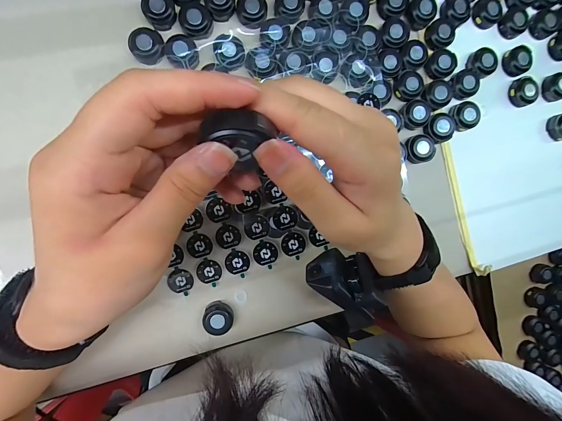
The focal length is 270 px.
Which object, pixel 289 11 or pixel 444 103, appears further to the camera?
pixel 444 103

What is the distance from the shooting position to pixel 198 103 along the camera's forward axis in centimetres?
8.8

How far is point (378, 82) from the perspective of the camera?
277 millimetres

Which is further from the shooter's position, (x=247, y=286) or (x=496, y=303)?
(x=496, y=303)

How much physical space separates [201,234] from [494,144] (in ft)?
1.25

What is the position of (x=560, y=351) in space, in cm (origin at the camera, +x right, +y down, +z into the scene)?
(43.5, 22.0, 42.2)

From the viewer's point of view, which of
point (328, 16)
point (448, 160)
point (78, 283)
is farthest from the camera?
point (448, 160)

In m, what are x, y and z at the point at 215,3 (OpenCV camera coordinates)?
(-0.062, -0.196, 0.256)

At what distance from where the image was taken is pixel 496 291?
0.41 metres

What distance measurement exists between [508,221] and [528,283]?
6.13 inches

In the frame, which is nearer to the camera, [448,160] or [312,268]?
[312,268]

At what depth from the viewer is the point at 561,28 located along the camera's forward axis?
0.31 metres

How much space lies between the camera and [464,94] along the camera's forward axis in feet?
0.96

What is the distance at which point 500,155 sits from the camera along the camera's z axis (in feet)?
1.13

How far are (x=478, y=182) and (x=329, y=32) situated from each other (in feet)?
0.92

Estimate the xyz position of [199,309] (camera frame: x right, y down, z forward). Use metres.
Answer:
(-0.081, 0.100, 0.271)

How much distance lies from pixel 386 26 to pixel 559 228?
0.32m

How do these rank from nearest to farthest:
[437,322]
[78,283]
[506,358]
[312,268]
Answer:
[78,283] < [312,268] < [437,322] < [506,358]

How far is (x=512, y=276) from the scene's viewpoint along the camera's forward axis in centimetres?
42.2

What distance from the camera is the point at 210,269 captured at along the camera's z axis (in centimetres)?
26.8

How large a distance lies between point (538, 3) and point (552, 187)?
210 mm

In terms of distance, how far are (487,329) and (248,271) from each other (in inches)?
16.70

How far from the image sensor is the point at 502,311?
0.41 metres
